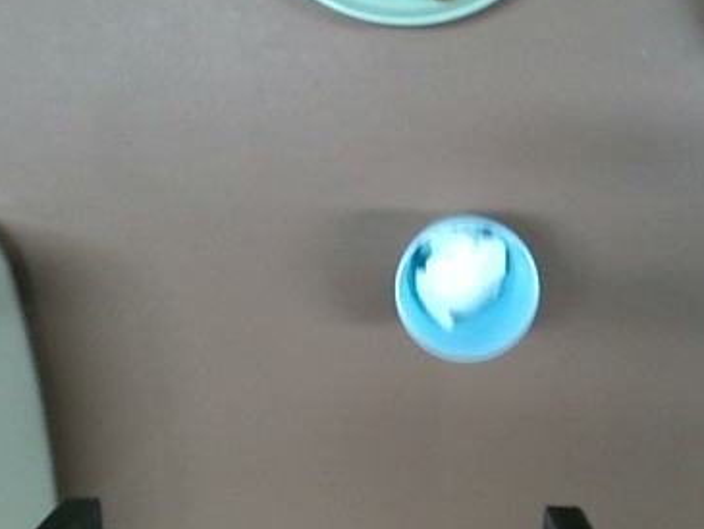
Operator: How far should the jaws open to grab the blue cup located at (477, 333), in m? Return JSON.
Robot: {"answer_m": 0.079}
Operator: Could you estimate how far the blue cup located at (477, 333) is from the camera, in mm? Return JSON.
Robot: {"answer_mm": 436}
